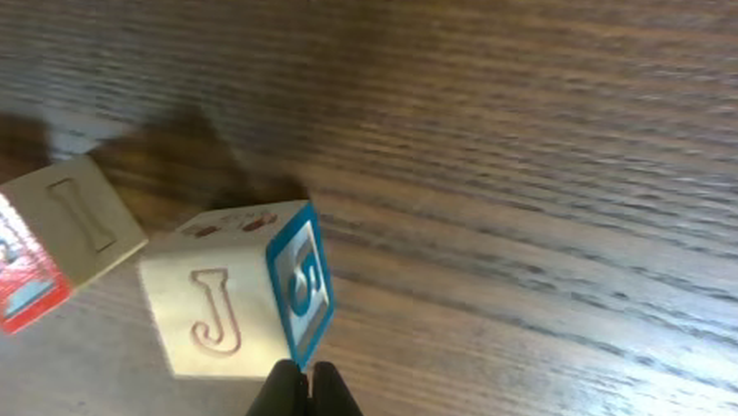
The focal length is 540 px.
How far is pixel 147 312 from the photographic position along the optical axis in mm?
151

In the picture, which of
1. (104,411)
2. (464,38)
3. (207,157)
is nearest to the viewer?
(464,38)

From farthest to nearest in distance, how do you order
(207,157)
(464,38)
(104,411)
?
(104,411)
(207,157)
(464,38)

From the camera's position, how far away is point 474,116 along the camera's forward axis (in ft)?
0.373

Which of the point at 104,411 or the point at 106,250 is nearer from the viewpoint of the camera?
the point at 106,250

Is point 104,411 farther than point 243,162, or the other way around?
point 104,411

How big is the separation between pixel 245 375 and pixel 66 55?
0.092 m

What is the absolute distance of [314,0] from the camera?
0.364ft

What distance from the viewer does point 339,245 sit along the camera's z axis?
130 mm

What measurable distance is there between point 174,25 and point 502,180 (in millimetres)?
82

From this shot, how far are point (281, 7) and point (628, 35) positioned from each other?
0.222ft

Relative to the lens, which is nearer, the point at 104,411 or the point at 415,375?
the point at 415,375

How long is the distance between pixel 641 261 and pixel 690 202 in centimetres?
1.5

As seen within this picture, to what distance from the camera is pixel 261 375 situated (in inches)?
4.31

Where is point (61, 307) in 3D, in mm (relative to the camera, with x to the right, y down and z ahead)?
(-96, 32, 158)

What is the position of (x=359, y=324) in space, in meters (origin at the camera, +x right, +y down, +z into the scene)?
(-0.003, 0.029, 0.137)

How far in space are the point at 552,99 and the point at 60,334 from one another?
0.158 meters

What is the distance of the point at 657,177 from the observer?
0.364 ft

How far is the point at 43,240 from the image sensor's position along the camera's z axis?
11.3 centimetres

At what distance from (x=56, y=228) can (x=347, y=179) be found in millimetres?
69

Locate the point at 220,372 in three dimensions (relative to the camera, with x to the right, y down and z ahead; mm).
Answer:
(-32, 35, 111)

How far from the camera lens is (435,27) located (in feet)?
0.357

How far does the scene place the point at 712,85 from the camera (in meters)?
0.104
